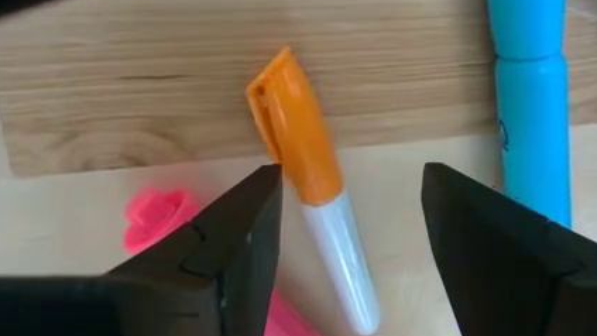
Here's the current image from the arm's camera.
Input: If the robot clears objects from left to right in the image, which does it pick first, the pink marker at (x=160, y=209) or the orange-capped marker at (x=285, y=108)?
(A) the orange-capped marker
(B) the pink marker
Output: (B)
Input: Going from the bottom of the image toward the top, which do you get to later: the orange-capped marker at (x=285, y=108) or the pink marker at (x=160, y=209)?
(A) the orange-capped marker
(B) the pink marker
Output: (A)
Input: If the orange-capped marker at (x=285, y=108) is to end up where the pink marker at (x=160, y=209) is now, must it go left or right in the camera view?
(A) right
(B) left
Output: (B)
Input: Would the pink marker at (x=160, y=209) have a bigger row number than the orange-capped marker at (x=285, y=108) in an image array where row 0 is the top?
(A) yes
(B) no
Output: (A)
